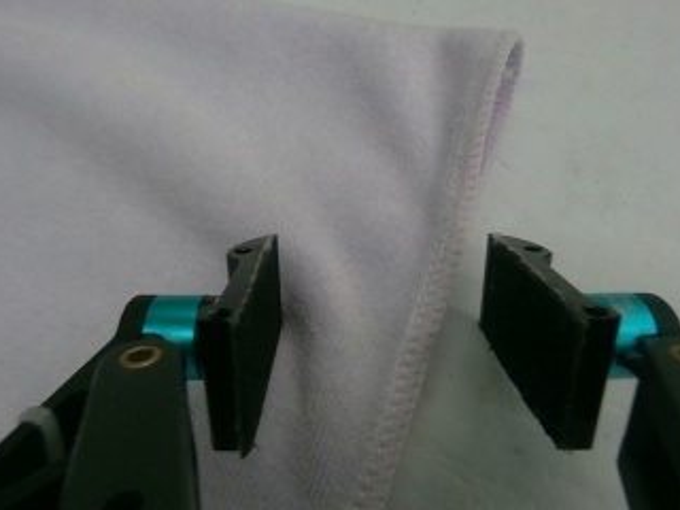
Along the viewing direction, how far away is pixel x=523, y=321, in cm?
around 7.7 cm

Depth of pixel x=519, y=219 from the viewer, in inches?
around 4.7 in

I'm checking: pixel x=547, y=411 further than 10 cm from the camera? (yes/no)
no

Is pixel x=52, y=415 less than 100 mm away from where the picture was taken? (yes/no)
yes

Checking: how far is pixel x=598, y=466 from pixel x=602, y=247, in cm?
around 5.1 cm

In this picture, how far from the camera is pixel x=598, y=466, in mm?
around 93 mm

